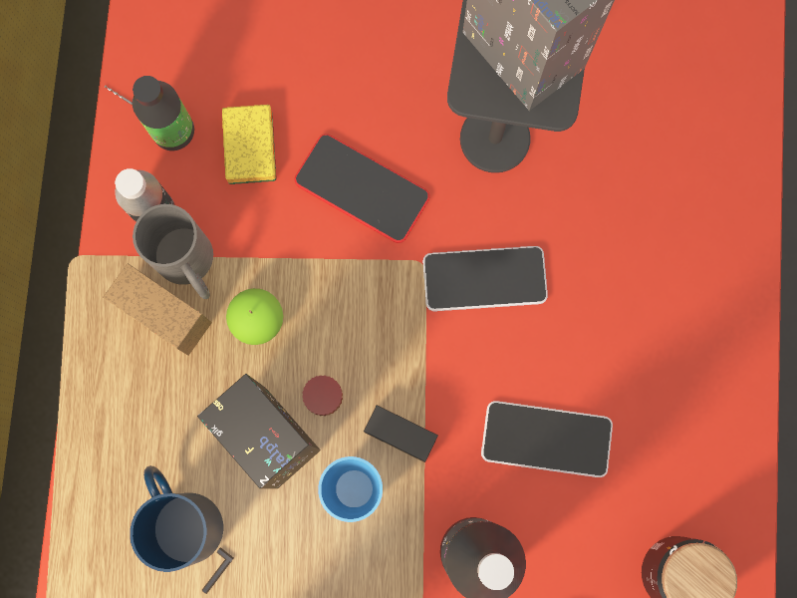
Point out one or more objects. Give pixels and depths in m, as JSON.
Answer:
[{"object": "cap", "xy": [322, 395], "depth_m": 1.256}, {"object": "sponge", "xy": [248, 144], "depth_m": 1.301}]

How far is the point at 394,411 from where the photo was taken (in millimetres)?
1272

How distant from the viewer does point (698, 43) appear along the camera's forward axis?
4.417 ft

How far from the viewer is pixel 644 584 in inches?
48.45

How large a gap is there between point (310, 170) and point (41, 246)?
91.5 centimetres

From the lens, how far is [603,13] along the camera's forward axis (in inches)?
34.64

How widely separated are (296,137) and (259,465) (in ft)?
1.401

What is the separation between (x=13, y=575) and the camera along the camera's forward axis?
1943mm

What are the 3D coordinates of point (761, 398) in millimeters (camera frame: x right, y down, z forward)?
(417, 114, 1275)

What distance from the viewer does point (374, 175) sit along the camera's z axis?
4.301 feet

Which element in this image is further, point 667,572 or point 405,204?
point 405,204

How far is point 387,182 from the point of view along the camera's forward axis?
1309 mm

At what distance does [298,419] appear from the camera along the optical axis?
1271 mm

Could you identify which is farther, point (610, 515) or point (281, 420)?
point (610, 515)

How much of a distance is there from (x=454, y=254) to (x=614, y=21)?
352 mm

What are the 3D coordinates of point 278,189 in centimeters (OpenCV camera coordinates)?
(-14.2, -12.9, 131.7)

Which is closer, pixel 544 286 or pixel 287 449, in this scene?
pixel 287 449

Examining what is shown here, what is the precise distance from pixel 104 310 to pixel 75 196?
830mm
